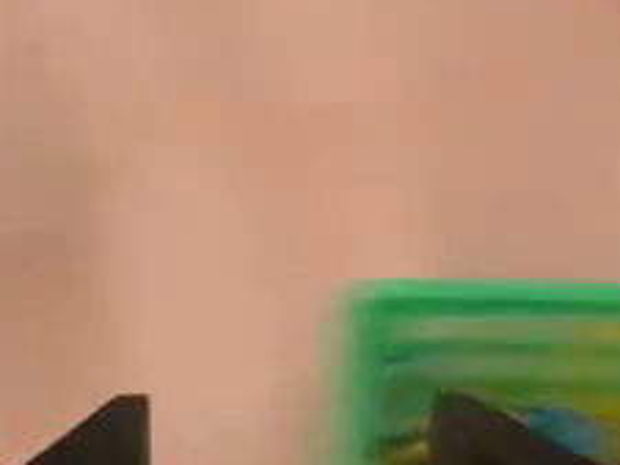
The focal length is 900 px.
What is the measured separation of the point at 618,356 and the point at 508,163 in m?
0.077

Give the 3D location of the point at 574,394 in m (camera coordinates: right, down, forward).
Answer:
(0.072, 0.045, 0.252)

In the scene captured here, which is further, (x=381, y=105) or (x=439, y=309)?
(x=381, y=105)

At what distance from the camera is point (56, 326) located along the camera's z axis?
0.267 meters

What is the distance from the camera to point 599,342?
0.766 feet

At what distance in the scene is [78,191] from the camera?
0.284 metres

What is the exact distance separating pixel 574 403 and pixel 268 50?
0.486 feet

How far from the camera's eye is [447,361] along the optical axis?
23.7cm

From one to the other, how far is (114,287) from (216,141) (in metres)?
0.058

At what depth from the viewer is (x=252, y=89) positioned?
0.299 m

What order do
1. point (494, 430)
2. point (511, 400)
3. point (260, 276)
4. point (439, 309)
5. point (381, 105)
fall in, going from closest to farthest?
point (494, 430), point (439, 309), point (511, 400), point (260, 276), point (381, 105)

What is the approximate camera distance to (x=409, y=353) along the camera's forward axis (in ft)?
0.767

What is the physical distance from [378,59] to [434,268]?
75 millimetres

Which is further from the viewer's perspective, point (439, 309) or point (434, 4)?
point (434, 4)

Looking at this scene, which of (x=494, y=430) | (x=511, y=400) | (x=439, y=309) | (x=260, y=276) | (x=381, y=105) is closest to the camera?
(x=494, y=430)

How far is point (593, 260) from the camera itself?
0.278 m

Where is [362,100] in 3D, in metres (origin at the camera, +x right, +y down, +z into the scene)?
(0.016, -0.043, 0.298)

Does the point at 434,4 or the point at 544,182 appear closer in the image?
the point at 544,182

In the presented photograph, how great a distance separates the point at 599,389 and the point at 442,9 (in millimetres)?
137

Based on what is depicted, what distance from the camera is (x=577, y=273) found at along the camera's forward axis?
0.908 ft

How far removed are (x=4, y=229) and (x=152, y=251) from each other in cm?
4.9

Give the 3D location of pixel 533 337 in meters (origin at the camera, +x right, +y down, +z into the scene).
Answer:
(0.056, 0.027, 0.231)

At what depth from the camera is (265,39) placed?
306mm
